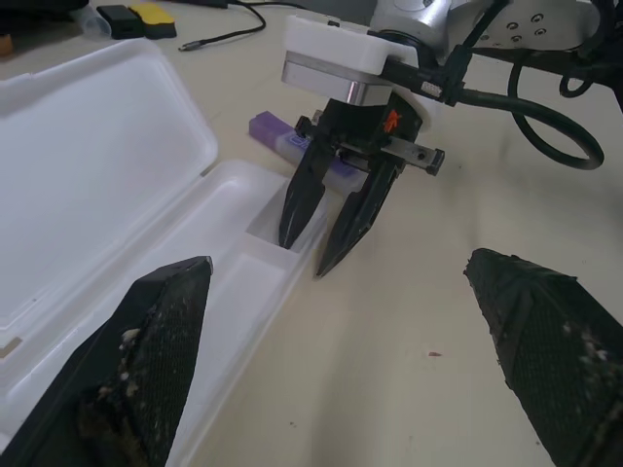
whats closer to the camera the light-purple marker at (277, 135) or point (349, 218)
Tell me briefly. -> That's point (349, 218).
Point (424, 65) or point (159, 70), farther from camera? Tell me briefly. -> Point (159, 70) is the farther one.
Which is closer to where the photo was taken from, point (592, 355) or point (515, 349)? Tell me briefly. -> Point (592, 355), by the look of it.
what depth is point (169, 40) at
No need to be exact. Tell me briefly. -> The depth is 45 centimetres.
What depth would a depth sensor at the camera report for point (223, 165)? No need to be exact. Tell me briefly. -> I'd say 29 centimetres.
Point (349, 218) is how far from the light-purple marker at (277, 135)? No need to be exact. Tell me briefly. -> approx 12 centimetres
